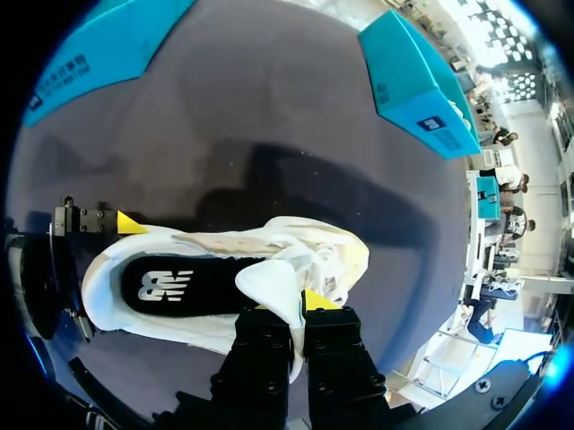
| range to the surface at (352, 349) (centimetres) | 6.4 |
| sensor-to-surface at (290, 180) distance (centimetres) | 22.9 |
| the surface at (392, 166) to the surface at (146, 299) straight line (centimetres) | 41.1 |
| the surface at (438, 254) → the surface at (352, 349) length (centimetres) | 51.3 |
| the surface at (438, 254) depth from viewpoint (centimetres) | 42.0 |
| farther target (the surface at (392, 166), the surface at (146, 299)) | surface at (392, 166) |
